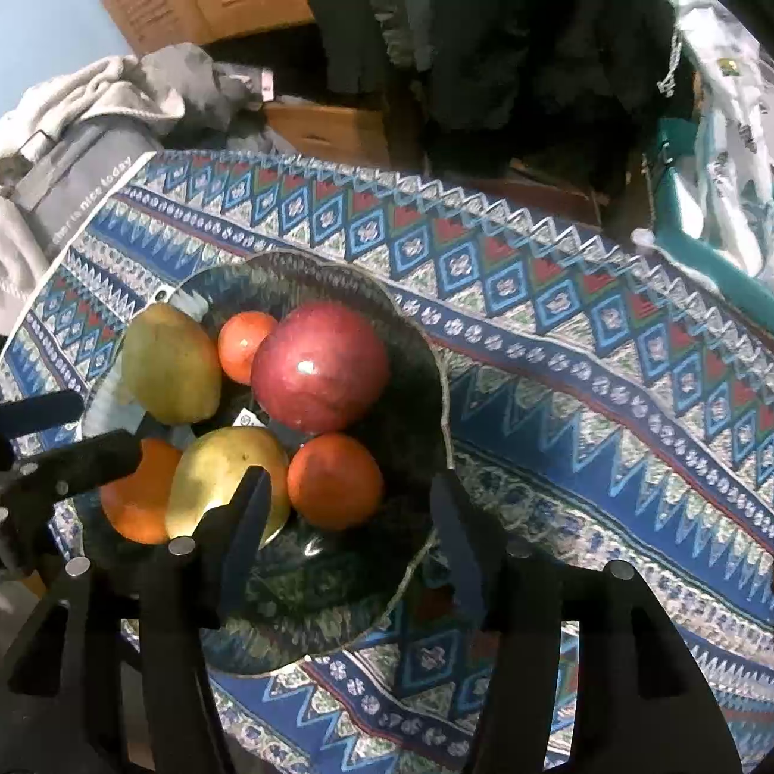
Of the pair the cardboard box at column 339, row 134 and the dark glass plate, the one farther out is the cardboard box.
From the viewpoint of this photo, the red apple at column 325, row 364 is 0.162 meters away.
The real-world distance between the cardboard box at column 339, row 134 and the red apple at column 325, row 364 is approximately 0.688 meters.
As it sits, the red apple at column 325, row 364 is 0.051 meters tall.
